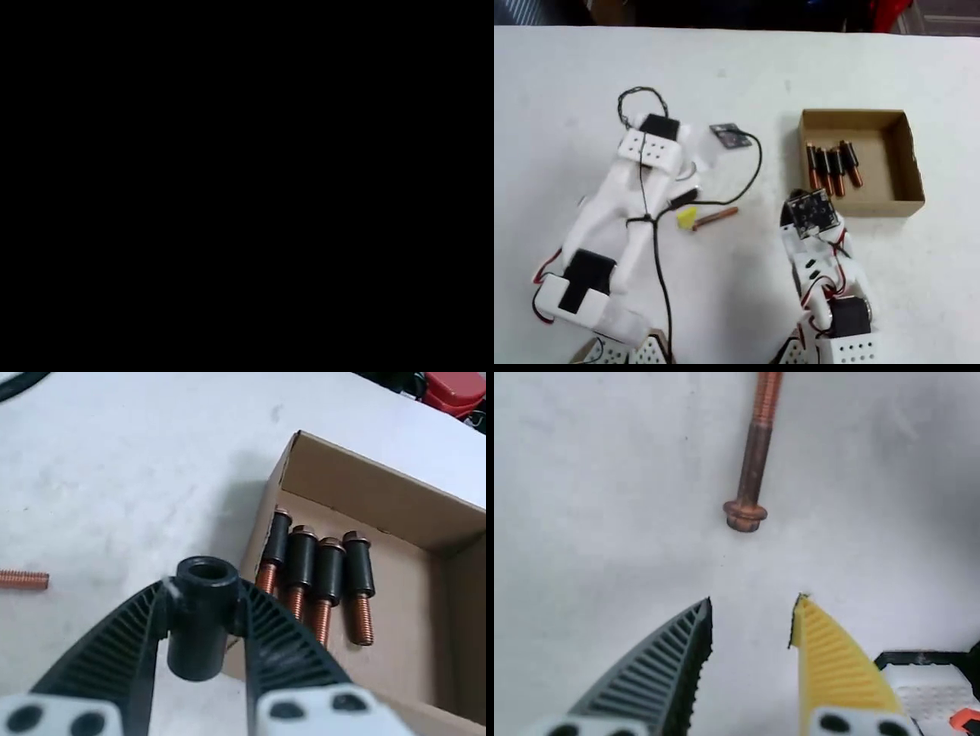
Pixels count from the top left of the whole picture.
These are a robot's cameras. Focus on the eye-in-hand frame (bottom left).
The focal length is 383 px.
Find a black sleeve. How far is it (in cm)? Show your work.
Location: (199, 637)
Endpoints: (204, 556), (208, 679)
Span in the image = sqrt((208 - 204)**2 + (679 - 556)**2) = 123 px
True span ~ 4.3 cm
Distance from the camera = focal length * true span / span in the image = 383 * 4.3 / 123 = 13.4 cm
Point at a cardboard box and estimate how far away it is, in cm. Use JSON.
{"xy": [367, 484], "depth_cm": 25.7}
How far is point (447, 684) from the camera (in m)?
0.228
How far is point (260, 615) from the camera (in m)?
0.110
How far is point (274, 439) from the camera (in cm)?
31.2
